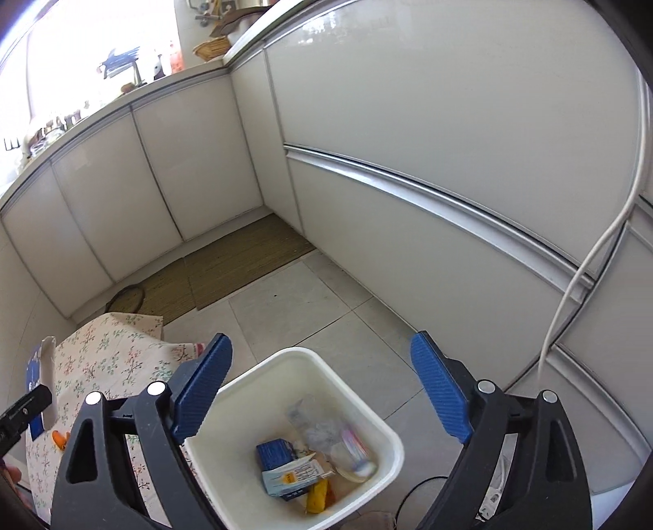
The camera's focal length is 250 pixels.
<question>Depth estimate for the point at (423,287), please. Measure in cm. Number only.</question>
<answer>42.3</answer>
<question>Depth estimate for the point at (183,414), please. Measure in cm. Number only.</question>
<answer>6.1</answer>
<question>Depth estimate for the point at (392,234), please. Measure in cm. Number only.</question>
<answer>43.4</answer>
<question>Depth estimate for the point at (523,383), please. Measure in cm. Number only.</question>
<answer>27.1</answer>
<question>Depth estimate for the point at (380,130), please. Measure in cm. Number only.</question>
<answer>33.1</answer>
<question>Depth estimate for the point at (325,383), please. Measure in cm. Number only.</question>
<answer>32.0</answer>
